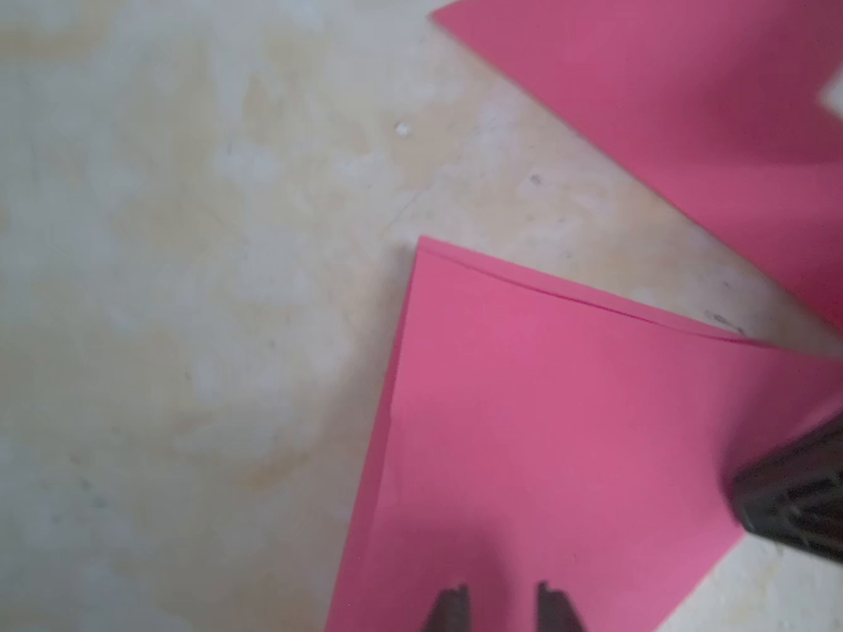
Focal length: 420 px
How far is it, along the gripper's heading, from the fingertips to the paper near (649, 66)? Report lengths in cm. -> 8.7 cm ahead.
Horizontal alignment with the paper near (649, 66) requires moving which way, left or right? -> The paper near (649, 66)? right.
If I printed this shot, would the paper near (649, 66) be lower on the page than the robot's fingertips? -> No.
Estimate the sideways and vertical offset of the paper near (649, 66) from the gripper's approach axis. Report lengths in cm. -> Move 4.9 cm right and 10.2 cm up.
